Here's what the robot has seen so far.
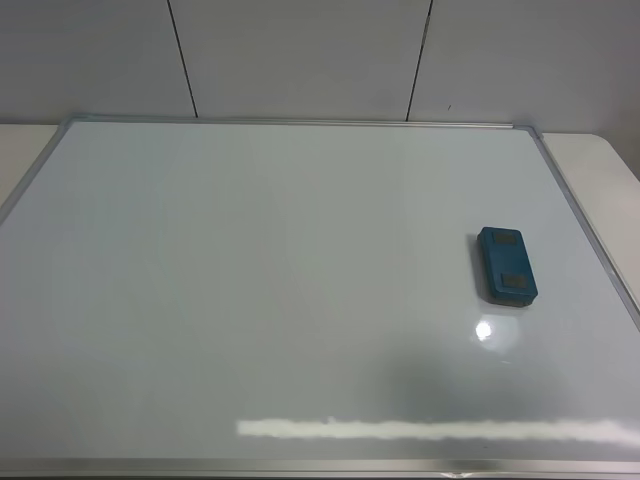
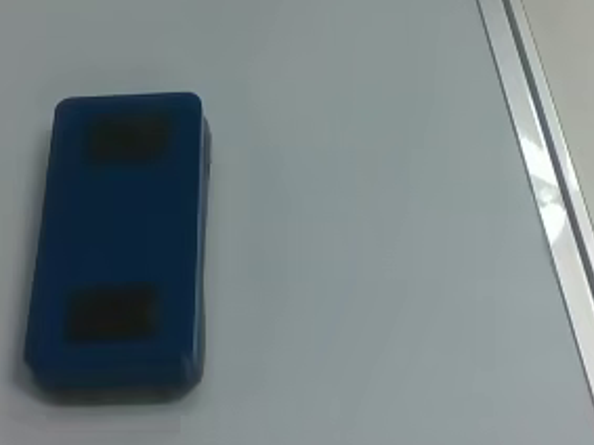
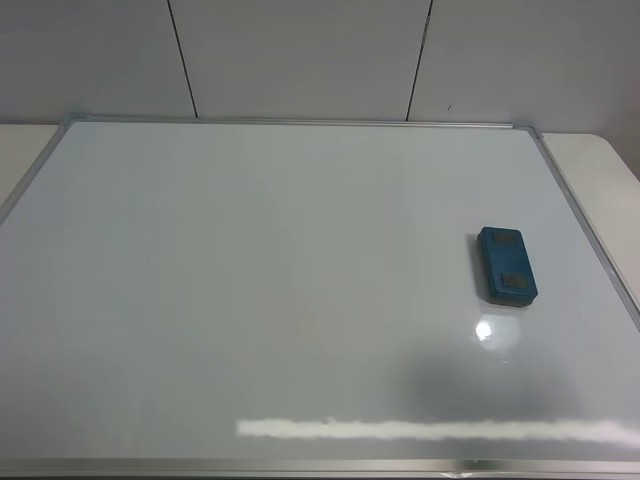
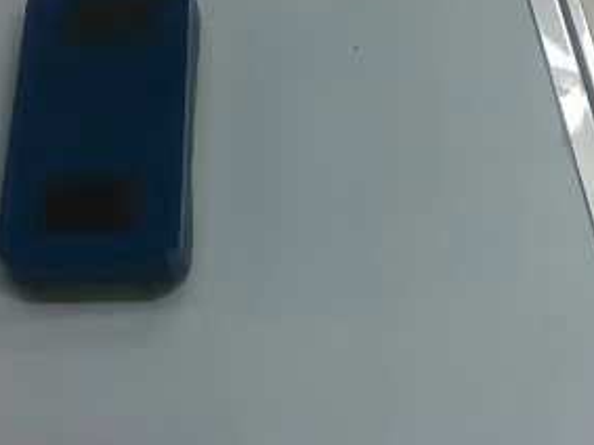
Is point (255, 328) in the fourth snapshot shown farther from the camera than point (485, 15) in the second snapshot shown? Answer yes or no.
No
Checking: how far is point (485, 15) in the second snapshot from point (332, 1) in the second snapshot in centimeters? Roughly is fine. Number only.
6
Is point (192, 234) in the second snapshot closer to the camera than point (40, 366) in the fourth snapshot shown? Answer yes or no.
No
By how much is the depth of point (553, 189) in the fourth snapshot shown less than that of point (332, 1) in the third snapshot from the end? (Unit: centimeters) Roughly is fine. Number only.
12
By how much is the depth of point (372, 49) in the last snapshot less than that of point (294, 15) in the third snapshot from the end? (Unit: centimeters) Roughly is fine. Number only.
9
